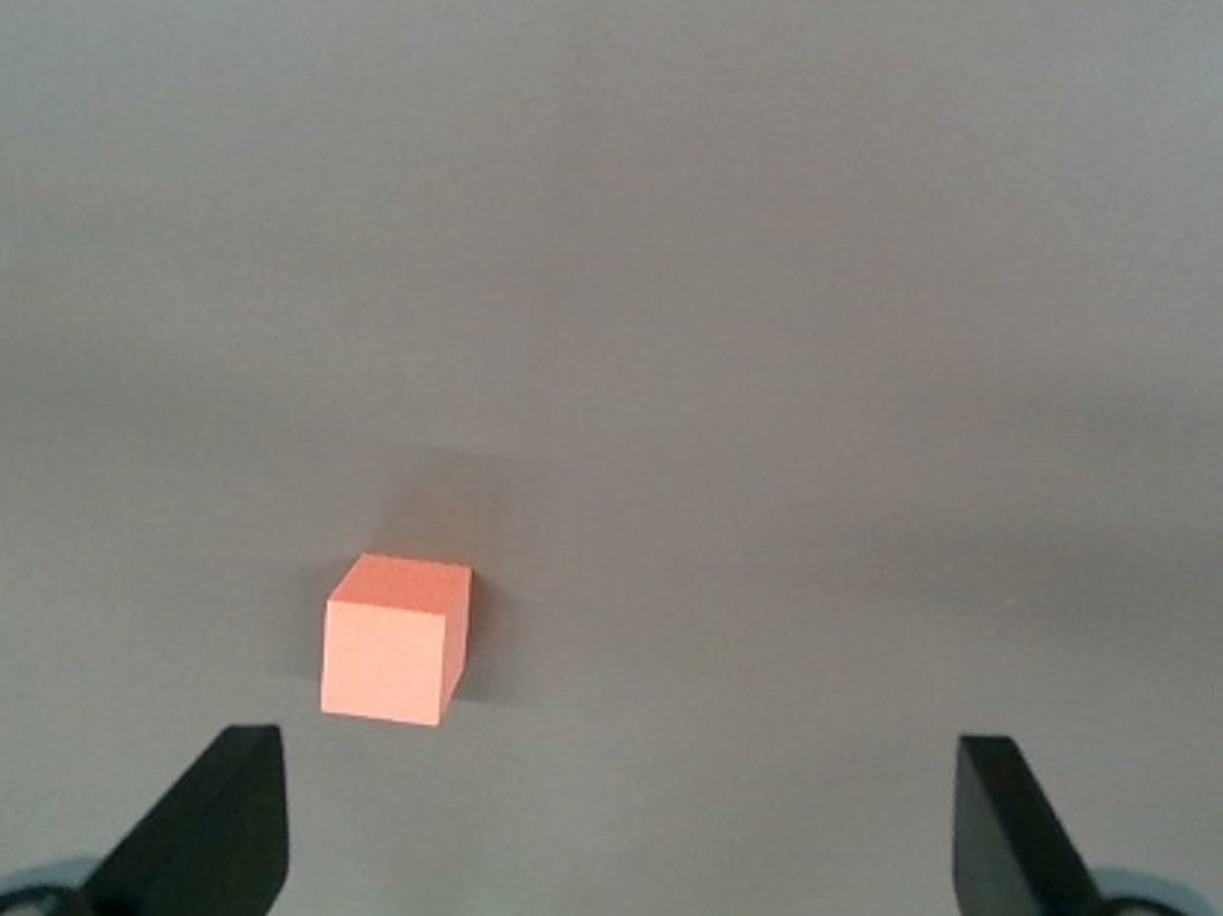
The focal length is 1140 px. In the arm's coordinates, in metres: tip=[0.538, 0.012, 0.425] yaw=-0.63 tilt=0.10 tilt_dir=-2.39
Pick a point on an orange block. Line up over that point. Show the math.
Orange block: pixel (393, 614)
Spot straight below the gripper: (692, 276)
Gap right in the image ≈ -0.150 m
Gap up in the image ≈ -0.160 m
Image right, in the arm's axes = (cos(yaw), sin(yaw)) = (cos(-0.63), sin(-0.63)) = (0.808, -0.589)
Image up, in the arm's axes = (-sin(yaw), cos(yaw)) = (0.589, 0.808)
Move = gap right × image right + gap up × image up = -0.150 × (0.808, -0.589) + (-0.160) × (0.589, 0.808) = (-0.215, -0.041) m
Goal = tip + move = (0.538, 0.012) + (-0.215, -0.041) = (0.323, -0.029) m
Length of the move = √((-0.215)² + (-0.041)²) = 0.219 m
Already lined up (within 0.02 m)? 0.219 ≥ 0.02, so no
